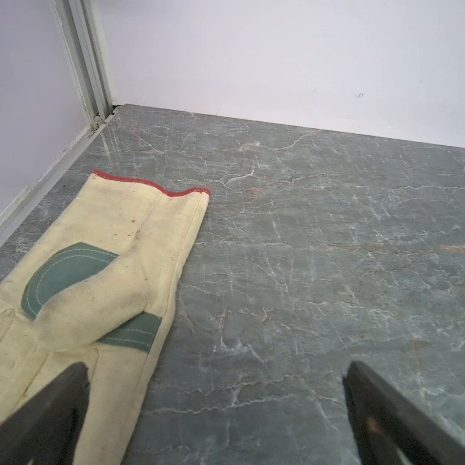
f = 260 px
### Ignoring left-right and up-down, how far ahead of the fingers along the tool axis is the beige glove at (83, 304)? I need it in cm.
7.1 cm.

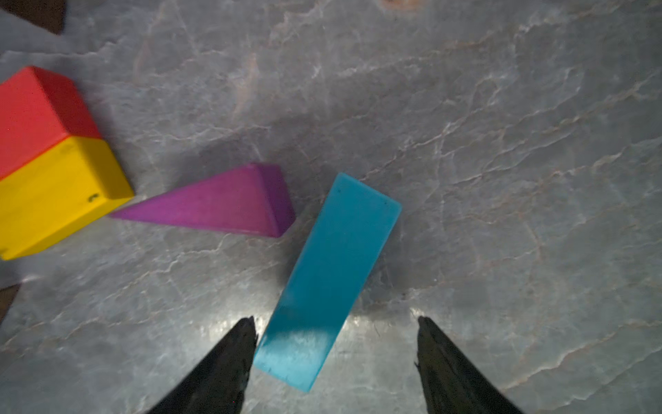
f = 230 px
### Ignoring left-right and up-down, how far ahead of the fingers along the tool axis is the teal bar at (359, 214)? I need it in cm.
1.5 cm.

